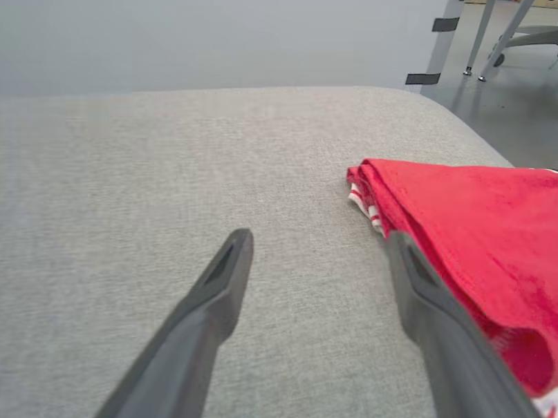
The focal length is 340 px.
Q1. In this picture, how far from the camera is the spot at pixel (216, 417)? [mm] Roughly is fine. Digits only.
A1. 139

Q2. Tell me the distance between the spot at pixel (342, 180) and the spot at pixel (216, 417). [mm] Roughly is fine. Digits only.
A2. 171

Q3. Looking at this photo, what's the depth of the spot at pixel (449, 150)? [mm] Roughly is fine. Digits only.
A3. 301

